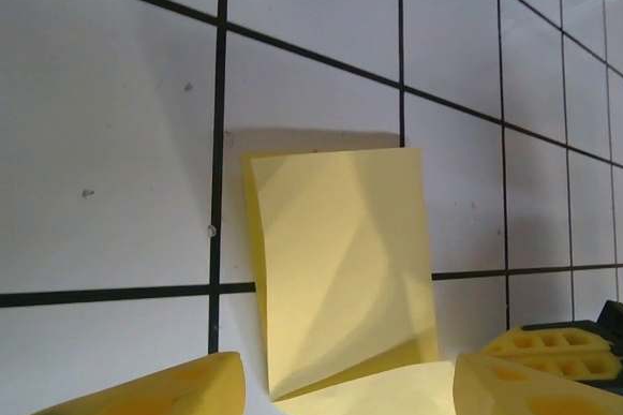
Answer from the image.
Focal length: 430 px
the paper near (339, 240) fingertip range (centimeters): 9.4
